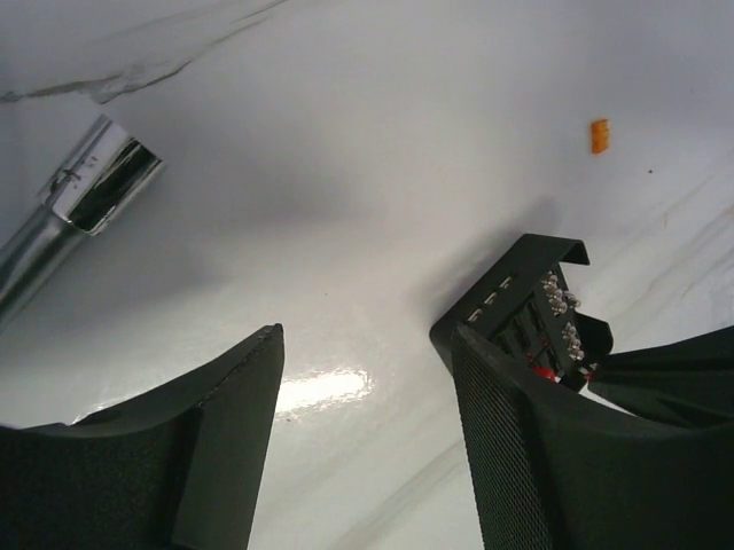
Operator: Say whether the orange fuse is less than 50 cm from the pincer tips. Format: JSON
Robot: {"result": true}
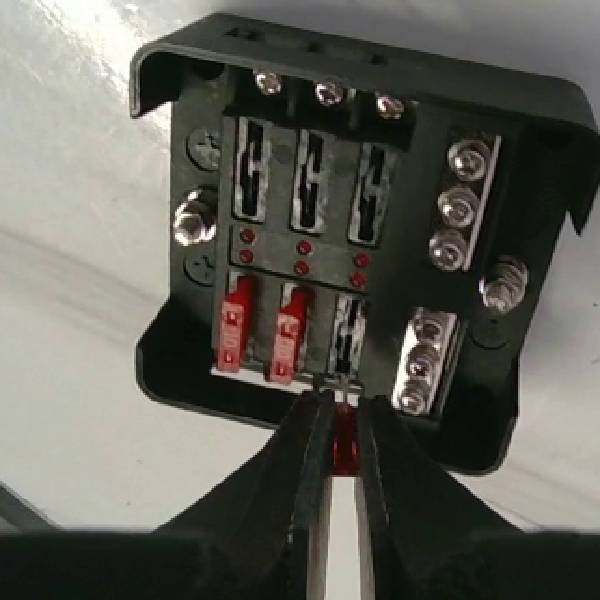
Operator: Say whether the small red fuse @ (291,317) is less than 5 cm from the pincer tips. Format: JSON
Robot: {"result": true}
